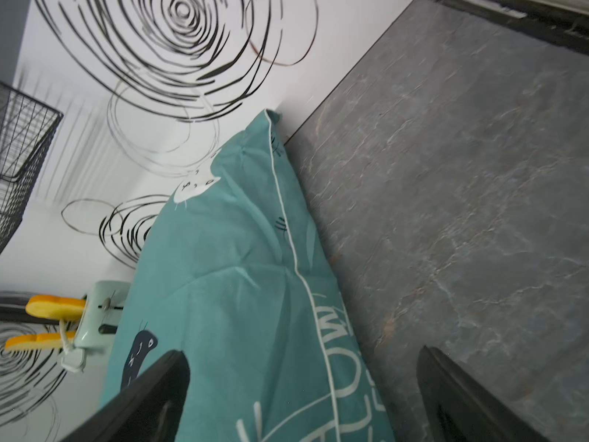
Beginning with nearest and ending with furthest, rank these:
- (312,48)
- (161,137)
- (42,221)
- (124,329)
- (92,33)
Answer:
1. (124,329)
2. (92,33)
3. (312,48)
4. (161,137)
5. (42,221)

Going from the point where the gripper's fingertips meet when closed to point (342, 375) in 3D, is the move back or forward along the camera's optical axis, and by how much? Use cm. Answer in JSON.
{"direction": "forward", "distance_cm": 10.2}

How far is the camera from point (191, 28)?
15.12 inches

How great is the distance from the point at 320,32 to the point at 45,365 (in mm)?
1062

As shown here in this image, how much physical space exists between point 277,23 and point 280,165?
0.219 metres

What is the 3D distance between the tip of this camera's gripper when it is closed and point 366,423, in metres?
0.135

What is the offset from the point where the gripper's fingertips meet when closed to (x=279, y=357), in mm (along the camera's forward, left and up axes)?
(103, 16, -51)

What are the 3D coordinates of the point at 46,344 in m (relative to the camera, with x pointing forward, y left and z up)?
(0.493, 0.476, -0.221)

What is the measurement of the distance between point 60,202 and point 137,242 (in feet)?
0.572

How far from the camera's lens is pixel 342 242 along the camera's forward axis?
12.51 inches

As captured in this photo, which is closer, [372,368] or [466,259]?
[466,259]

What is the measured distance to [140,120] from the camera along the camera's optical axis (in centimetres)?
45.5

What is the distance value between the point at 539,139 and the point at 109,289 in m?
0.683

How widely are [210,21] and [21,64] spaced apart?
0.278 m

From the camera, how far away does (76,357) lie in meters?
0.458

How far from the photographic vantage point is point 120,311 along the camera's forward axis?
50.0 centimetres

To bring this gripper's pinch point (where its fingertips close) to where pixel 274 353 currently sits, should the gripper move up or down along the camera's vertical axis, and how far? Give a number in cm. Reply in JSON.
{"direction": "down", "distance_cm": 4.9}

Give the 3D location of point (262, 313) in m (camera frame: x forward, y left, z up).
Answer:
(0.219, 0.028, -0.076)

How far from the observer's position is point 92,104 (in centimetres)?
42.3

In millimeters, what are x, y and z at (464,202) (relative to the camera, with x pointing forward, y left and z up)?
(231, -163, 17)

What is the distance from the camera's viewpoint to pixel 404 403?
8.22 inches

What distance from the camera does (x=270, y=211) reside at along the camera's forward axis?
1.088ft

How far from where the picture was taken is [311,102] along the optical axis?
0.506 meters

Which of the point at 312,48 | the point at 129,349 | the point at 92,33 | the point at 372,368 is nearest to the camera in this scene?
the point at 372,368

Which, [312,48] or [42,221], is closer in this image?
[312,48]

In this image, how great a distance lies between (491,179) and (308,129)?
12.52 inches

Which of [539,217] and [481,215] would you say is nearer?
[539,217]
